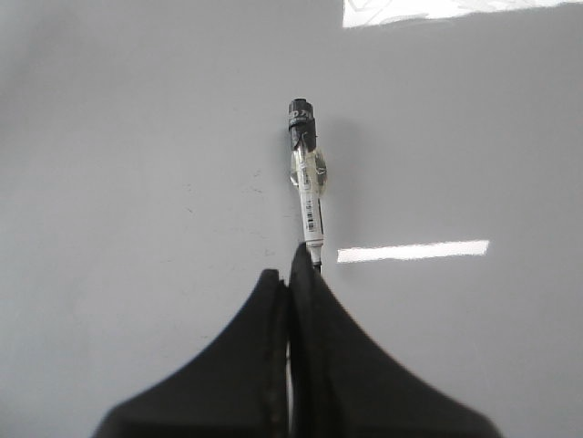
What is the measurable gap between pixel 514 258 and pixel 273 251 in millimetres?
184

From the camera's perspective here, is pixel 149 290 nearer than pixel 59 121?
Yes

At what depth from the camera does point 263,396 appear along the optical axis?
0.201 feet

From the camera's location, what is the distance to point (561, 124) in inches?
14.19

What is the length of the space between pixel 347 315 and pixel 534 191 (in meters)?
0.314

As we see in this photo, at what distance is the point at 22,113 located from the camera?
38.4 cm

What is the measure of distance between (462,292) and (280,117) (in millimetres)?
198

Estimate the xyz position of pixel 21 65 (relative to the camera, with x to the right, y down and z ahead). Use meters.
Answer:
(-0.236, -0.116, 0.393)

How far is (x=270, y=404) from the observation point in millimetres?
61

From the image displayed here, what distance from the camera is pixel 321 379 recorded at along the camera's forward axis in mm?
71

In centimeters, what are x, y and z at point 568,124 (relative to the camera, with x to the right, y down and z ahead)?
(22.1, -5.9, 36.0)

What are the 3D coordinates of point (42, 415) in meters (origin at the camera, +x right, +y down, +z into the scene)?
(-0.188, 0.163, 0.338)

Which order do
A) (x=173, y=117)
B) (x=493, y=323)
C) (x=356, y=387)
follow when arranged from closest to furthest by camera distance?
(x=356, y=387) < (x=493, y=323) < (x=173, y=117)

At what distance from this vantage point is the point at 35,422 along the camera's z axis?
0.337 meters

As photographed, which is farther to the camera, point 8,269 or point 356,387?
point 8,269

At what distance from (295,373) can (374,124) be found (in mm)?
294

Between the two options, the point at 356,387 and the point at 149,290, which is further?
the point at 149,290

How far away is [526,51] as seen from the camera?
1.218 feet

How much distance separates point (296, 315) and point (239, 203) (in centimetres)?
26.2

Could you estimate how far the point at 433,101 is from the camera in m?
0.367

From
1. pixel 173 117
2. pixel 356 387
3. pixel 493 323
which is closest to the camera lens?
pixel 356 387

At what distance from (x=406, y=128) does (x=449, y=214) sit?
0.077m

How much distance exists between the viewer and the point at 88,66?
0.388m
